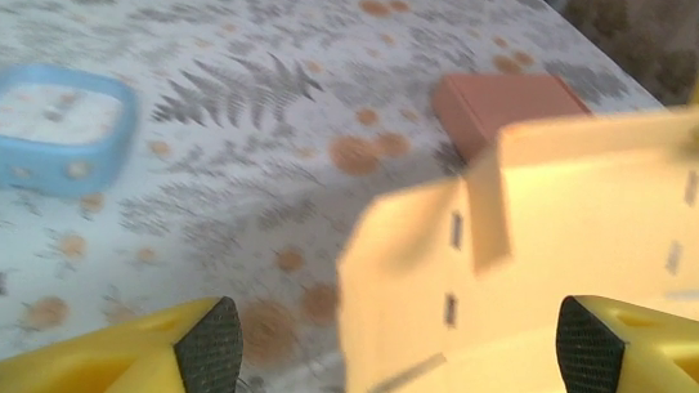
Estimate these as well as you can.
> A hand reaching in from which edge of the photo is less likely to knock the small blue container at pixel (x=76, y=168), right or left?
right
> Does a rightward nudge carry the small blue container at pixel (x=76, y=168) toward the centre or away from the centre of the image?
toward the centre
